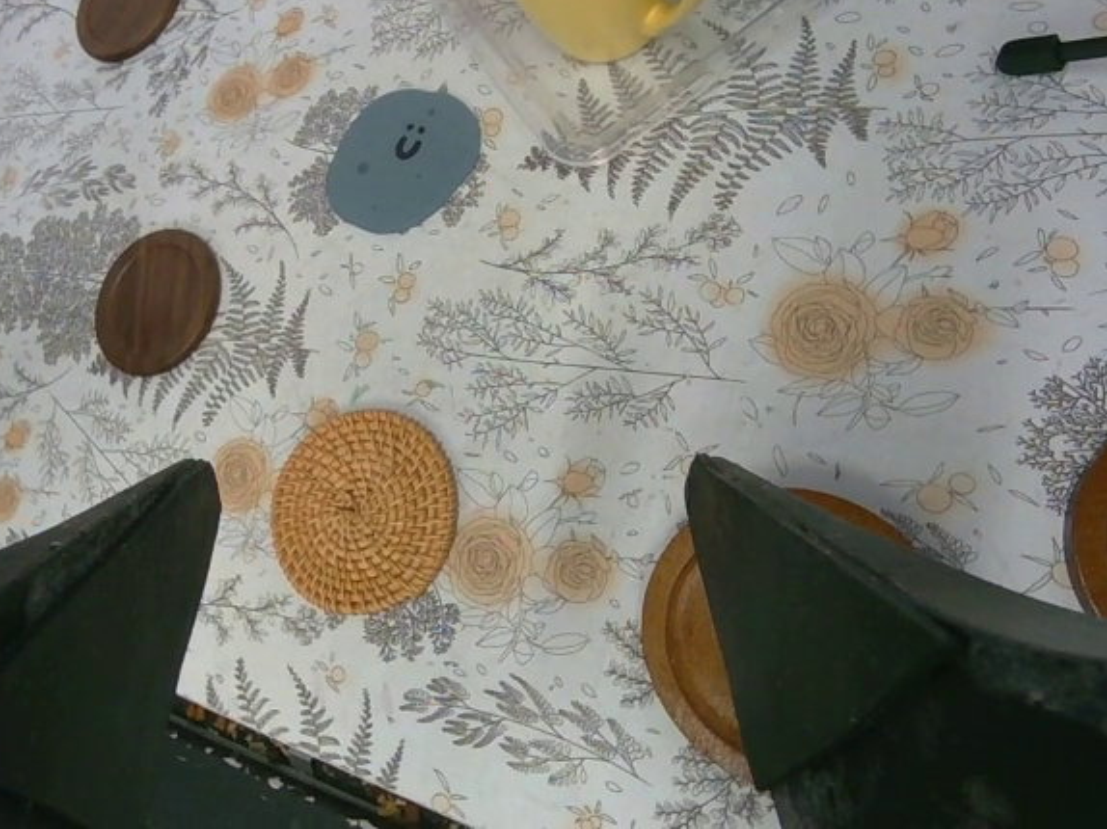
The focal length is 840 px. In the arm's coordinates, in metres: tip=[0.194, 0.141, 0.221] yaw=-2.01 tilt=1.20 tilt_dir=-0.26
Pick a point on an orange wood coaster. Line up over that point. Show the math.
Orange wood coaster: at (677, 621)
Where the gripper would land: (669, 555)
Offset right in the picture ≈ 0.001 m
Offset up in the picture ≈ -0.026 m
Picture right, in the arm's axes = (cos(yaw), sin(yaw)) = (cos(-2.01), sin(-2.01)) = (-0.425, -0.905)
Picture up, in the arm's axes = (-sin(yaw), cos(yaw)) = (0.905, -0.425)
Move = offset right * picture right + offset up * picture up = 0.001 * (-0.425, -0.905) + (-0.026) * (0.905, -0.425) = (-0.024, 0.010) m
Goal = tip + move = (0.194, 0.141) + (-0.024, 0.010) = (0.170, 0.151) m
Length of the move = sqrt((-0.024)^2 + 0.010^2) = 0.026 m
Lined up already (within 0.02 m)? 0.026 >= 0.02, so no
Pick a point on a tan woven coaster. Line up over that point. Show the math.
Tan woven coaster: at (365, 496)
Where the gripper would land: (669, 555)
Offset right in the picture ≈ -0.141 m
Offset up in the picture ≈ 0.032 m
Picture right, in the arm's axes = (cos(yaw), sin(yaw)) = (cos(-2.01), sin(-2.01)) = (-0.425, -0.905)
Picture up, in the arm's axes = (-sin(yaw), cos(yaw)) = (0.905, -0.425)
Move = offset right * picture right + offset up * picture up = -0.141 * (-0.425, -0.905) + 0.032 * (0.905, -0.425) = (0.089, 0.114) m
Goal = tip + move = (0.194, 0.141) + (0.089, 0.114) = (0.283, 0.255) m
Length of the move = sqrt(0.089^2 + 0.114^2) = 0.145 m
Lined up already (within 0.02 m)? 0.145 >= 0.02, so no
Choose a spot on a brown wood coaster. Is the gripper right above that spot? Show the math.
Brown wood coaster: at (161, 288)
Where the gripper would land: (669, 555)
Offset right in the picture ≈ -0.281 m
Offset up in the picture ≈ 0.162 m
Picture right, in the arm's axes = (cos(yaw), sin(yaw)) = (cos(-2.01), sin(-2.01)) = (-0.425, -0.905)
Picture up, in the arm's axes = (-sin(yaw), cos(yaw)) = (0.905, -0.425)
Move = offset right * picture right + offset up * picture up = -0.281 * (-0.425, -0.905) + 0.162 * (0.905, -0.425) = (0.266, 0.185) m
Goal = tip + move = (0.194, 0.141) + (0.266, 0.185) = (0.460, 0.326) m
Length of the move = sqrt(0.266^2 + 0.185^2) = 0.324 m
Lined up (within 0.02 m)? 0.324 >= 0.02, so no
